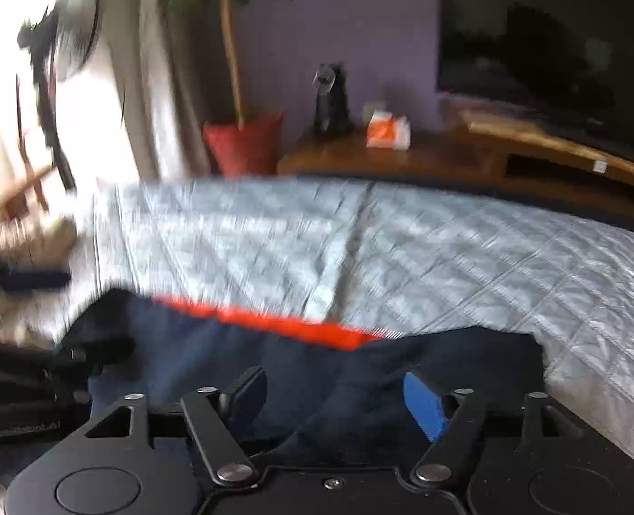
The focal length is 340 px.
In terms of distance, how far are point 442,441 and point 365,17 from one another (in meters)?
1.302

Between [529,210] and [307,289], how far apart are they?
0.345 metres

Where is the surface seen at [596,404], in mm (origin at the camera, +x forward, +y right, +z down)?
(186, 229, 114)

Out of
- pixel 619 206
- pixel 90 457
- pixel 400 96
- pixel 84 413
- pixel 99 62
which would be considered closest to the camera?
pixel 90 457

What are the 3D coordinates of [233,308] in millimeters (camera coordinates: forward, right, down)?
(306, -78, 47)

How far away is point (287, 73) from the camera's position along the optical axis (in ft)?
3.891

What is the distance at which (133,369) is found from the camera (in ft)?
0.792

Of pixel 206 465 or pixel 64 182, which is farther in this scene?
pixel 64 182

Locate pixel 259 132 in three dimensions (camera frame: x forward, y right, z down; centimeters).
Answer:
(94.6, -17.0, -37.1)

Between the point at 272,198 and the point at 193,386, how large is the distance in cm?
29.9

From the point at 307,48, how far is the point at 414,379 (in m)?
1.302

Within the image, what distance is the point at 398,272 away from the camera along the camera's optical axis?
330mm

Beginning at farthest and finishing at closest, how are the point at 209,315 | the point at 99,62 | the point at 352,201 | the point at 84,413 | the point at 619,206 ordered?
the point at 99,62 > the point at 619,206 > the point at 352,201 > the point at 209,315 > the point at 84,413

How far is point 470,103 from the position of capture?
972mm

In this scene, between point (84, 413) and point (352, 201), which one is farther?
point (352, 201)

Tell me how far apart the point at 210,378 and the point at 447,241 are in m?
0.287

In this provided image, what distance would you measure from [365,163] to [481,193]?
0.328 meters

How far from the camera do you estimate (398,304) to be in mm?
296

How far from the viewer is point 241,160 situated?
987 millimetres

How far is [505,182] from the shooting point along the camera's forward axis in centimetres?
79.4

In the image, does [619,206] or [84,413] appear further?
[619,206]

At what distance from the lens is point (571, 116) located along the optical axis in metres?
0.757

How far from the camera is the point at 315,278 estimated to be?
331 millimetres
